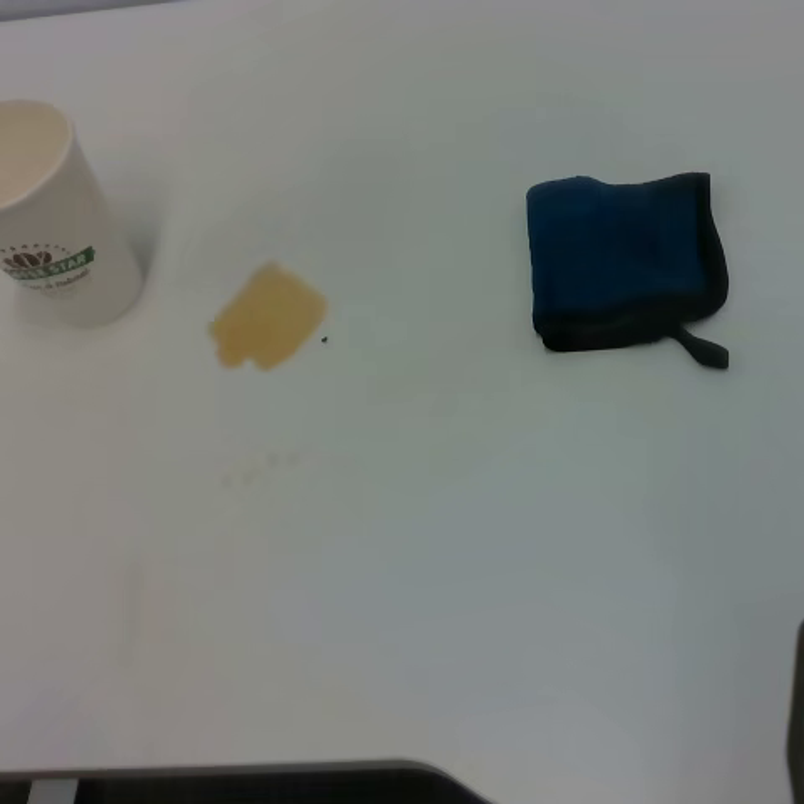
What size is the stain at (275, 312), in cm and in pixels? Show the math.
True span ≈ 6.9 cm
Edge pixels: (228, 367), (302, 281)
Apparent span = √((302 − 228)² + (367 − 281)²) = 113 px
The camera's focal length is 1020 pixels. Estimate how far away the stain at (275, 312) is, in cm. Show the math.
Distance = focal length × true span / apparent span = 1020 × 6.9 / 113 = 62.3 cm
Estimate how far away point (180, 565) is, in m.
0.525
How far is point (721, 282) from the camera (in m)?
0.572
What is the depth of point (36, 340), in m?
0.615
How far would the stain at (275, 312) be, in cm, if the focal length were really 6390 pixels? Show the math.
Distance = focal length × true span / apparent span = 6390 × 6.9 / 113 = 390.2 cm
